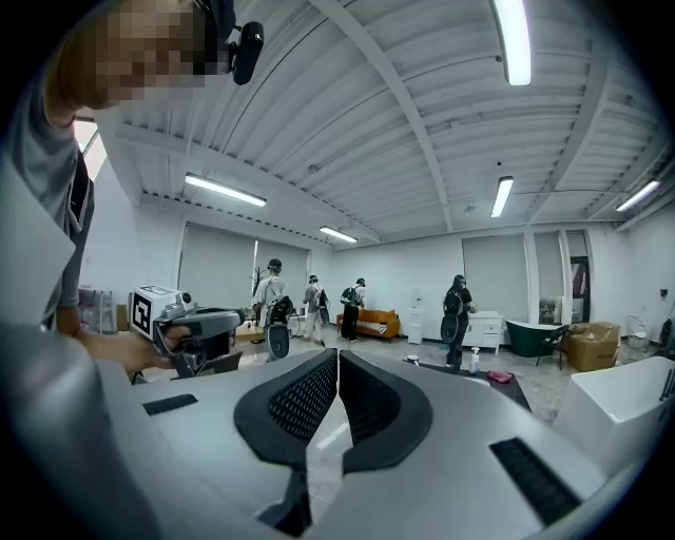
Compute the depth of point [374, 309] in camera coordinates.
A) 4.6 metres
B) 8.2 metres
A
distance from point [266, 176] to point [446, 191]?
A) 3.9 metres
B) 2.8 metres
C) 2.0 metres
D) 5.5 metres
B
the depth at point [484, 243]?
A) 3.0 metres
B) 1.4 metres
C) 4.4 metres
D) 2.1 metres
A
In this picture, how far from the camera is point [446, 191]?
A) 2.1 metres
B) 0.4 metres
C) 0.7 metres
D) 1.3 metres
A
